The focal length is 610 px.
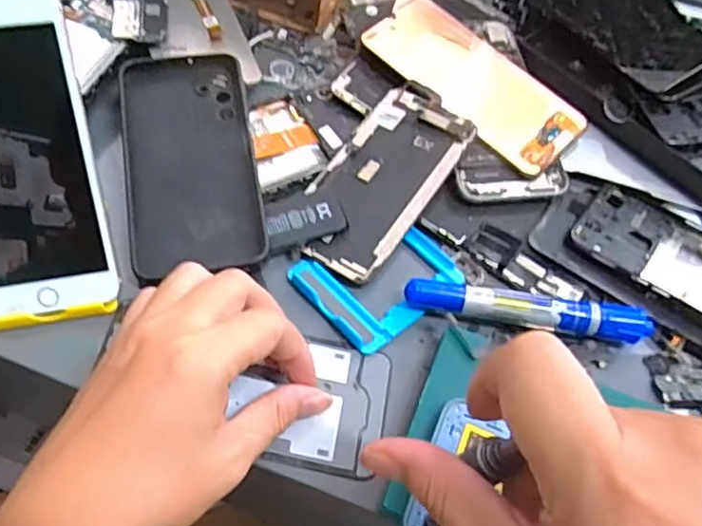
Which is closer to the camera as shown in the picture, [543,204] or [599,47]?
[543,204]

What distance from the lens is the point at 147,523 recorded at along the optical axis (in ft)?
0.74

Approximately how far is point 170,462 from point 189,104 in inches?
9.99

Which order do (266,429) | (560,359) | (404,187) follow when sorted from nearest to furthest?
(560,359) → (266,429) → (404,187)

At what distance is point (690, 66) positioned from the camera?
45.4 centimetres

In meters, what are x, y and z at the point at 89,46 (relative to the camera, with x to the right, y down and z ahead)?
(-0.174, -0.142, 0.403)

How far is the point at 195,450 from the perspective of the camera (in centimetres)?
23.8

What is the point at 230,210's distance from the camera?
1.210ft

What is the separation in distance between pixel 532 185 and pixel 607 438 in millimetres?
271

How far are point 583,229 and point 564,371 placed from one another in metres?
0.24

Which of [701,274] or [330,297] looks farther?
[701,274]

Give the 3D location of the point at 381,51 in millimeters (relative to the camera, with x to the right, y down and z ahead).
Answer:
(19, -143, 436)

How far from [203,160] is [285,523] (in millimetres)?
531

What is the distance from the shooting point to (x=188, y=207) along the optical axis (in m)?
0.36

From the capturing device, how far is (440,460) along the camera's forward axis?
210mm

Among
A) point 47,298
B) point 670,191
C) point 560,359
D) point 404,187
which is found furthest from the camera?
point 670,191

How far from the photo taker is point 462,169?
1.332 ft

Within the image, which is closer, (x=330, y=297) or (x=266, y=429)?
(x=266, y=429)

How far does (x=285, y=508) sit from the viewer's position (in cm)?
74.5

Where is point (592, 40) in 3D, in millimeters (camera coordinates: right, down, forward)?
(167, -154, 464)

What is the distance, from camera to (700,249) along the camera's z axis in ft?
1.32

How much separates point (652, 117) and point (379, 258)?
222 mm

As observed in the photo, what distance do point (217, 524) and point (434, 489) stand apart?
0.61 m
